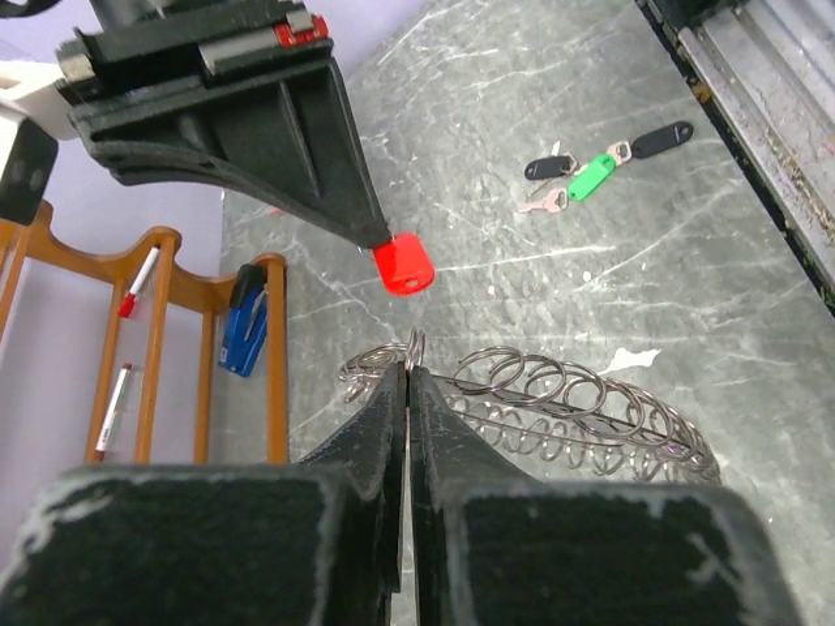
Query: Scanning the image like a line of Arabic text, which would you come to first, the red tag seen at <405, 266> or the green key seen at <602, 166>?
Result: the green key
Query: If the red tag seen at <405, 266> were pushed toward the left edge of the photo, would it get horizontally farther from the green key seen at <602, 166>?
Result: yes
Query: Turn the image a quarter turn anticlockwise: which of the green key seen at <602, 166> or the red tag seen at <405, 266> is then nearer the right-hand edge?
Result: the red tag
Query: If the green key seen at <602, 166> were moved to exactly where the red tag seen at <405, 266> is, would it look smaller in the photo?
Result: no
